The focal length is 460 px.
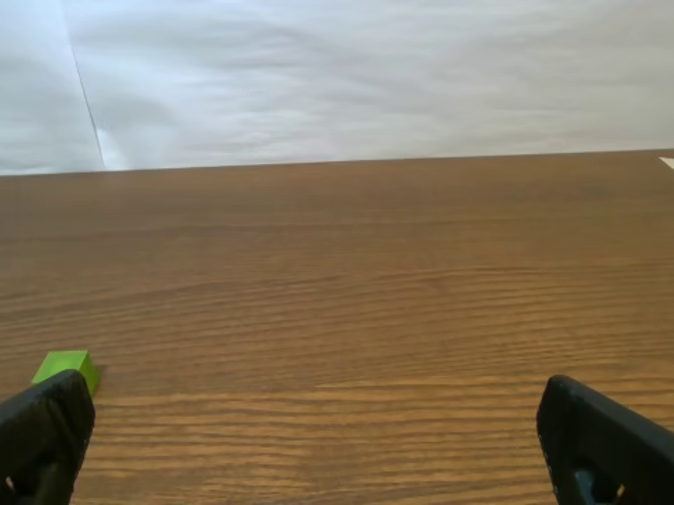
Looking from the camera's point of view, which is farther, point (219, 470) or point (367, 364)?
point (367, 364)

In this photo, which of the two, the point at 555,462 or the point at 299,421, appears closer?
the point at 555,462

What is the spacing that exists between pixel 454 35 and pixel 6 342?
56.5cm

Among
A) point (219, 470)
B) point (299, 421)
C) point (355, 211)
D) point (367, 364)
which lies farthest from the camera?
point (355, 211)

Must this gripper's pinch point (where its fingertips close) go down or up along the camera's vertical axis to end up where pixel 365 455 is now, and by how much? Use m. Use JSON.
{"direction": "down", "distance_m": 0.088}

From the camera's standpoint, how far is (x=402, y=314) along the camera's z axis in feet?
1.23

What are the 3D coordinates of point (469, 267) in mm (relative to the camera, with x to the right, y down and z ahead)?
(121, 14, 430)

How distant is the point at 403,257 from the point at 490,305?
0.306 feet

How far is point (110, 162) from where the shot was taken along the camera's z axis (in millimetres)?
607

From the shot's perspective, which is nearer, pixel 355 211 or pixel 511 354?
pixel 511 354

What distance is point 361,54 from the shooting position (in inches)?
22.26

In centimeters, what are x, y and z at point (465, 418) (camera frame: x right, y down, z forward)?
(8.1, 10.5, 29.3)

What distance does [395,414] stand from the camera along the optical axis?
29.4cm

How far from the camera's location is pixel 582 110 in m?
0.63

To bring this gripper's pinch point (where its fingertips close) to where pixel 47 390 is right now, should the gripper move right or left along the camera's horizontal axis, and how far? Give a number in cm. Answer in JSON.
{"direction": "left", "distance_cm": 5.0}

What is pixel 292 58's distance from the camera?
0.56 metres

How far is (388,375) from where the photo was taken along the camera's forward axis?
0.32m

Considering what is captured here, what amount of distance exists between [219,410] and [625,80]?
2.108 feet

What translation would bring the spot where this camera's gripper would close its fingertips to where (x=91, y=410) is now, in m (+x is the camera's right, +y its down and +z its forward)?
(-0.049, 0.003, -0.001)

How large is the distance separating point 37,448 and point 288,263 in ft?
1.18

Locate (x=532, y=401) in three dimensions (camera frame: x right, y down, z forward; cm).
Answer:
(12.8, 9.8, 30.5)

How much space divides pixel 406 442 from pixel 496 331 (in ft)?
0.41

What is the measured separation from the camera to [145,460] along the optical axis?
262mm

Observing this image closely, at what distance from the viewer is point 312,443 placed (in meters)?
0.28

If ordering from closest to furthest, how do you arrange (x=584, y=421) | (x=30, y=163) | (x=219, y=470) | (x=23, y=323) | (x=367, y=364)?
(x=584, y=421) → (x=219, y=470) → (x=367, y=364) → (x=23, y=323) → (x=30, y=163)

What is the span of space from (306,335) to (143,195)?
32.0 centimetres

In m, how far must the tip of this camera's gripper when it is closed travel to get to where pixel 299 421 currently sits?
0.20
